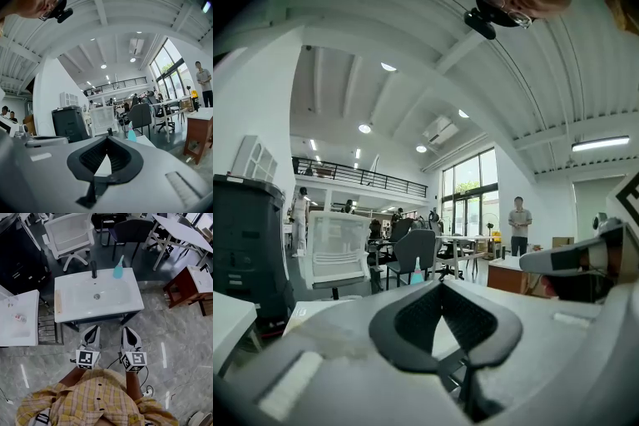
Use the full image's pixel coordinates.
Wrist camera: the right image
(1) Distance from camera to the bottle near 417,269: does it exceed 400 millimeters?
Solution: Yes.
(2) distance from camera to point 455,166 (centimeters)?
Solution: 561.3 centimeters.
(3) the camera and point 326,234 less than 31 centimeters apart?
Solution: No.
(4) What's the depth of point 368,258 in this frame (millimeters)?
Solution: 1388 millimeters.
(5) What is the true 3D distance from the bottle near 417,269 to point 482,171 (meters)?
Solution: 4.851 meters.
